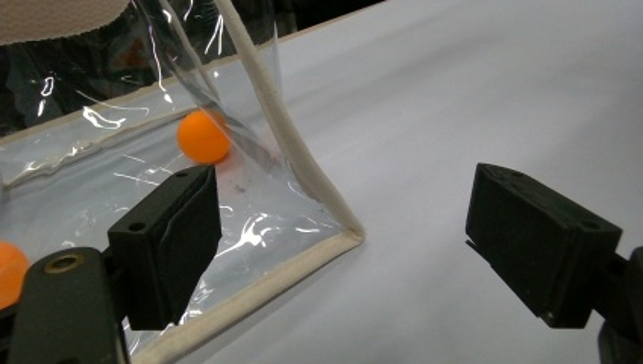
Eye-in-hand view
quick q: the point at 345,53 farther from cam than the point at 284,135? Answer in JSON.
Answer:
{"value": true}
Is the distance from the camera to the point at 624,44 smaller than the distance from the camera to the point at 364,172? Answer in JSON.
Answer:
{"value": false}
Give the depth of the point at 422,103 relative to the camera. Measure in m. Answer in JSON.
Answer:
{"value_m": 0.284}
